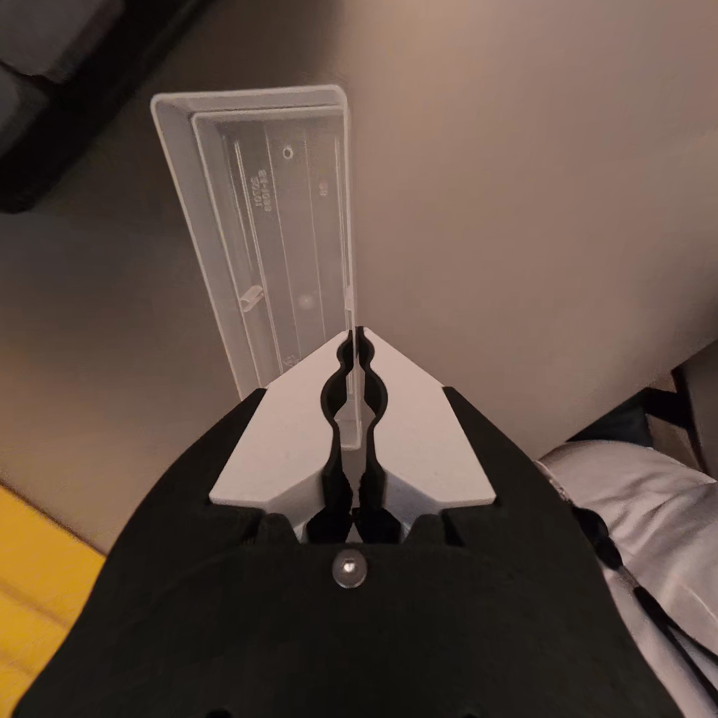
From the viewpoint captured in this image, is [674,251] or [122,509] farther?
[122,509]

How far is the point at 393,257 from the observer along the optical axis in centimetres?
20.0

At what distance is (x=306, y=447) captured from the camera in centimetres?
7.6

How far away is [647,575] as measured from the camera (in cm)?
25.2

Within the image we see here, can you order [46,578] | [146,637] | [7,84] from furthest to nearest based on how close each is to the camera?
[46,578]
[7,84]
[146,637]

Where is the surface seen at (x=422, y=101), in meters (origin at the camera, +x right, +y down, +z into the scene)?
(0.038, -0.152, 0.177)

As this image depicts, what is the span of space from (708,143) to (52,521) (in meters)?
0.538

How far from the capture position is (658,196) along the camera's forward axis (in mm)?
194

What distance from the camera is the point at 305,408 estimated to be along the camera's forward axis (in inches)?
3.48

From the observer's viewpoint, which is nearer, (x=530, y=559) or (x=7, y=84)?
(x=530, y=559)

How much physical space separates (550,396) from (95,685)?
0.861 ft

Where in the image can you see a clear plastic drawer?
[268,217]

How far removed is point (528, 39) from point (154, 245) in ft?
0.829

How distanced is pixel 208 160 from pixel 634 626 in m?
0.425

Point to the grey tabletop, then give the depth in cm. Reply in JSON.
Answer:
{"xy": [505, 233], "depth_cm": 19.8}

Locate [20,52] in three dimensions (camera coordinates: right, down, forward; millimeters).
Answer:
(-141, -127, 125)

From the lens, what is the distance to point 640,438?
1.261 feet

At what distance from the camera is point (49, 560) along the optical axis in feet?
0.735

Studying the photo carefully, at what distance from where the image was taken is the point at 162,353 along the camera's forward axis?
0.211 m
